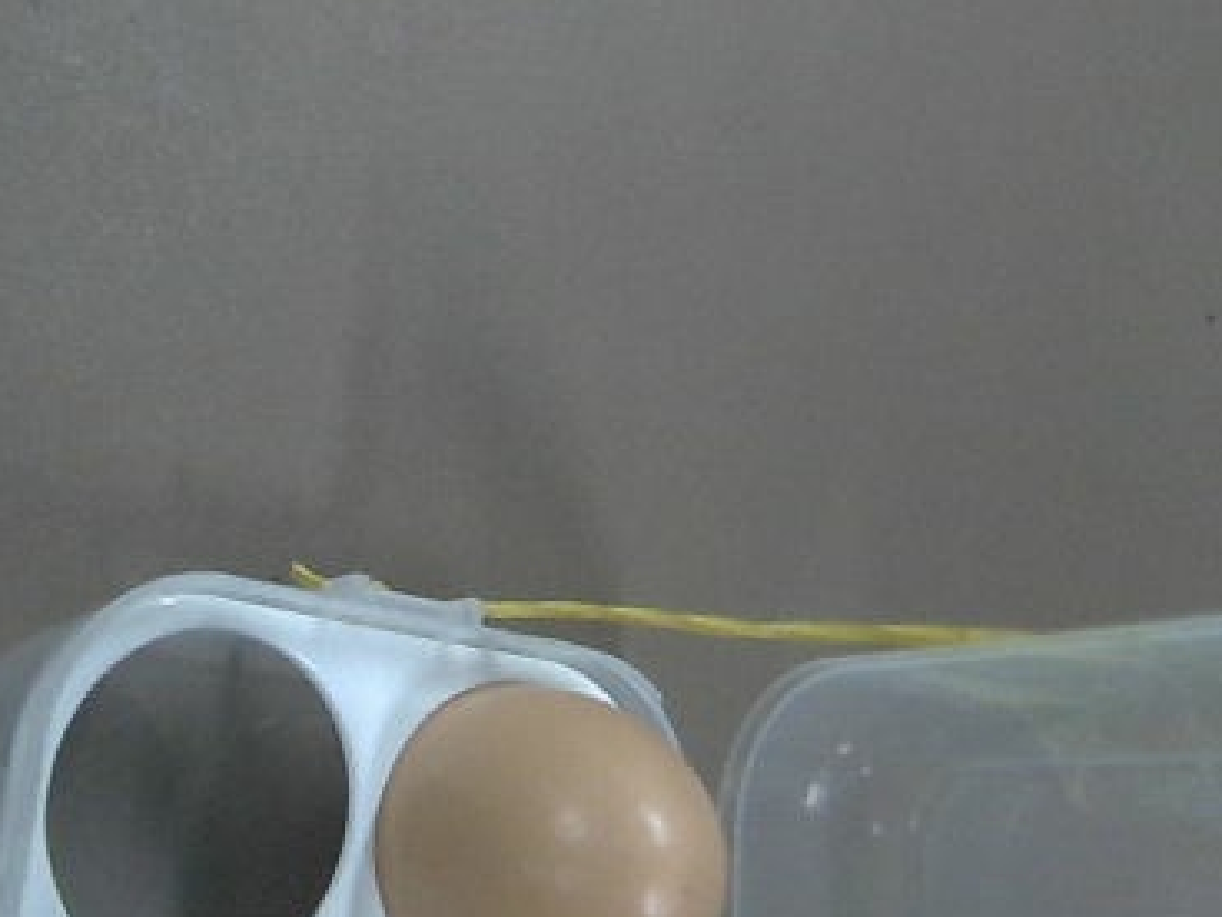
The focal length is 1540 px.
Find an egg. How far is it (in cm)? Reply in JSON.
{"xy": [546, 842], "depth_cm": 19.1}
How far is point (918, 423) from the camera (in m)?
0.332
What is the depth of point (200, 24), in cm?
25.4
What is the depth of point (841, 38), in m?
0.348
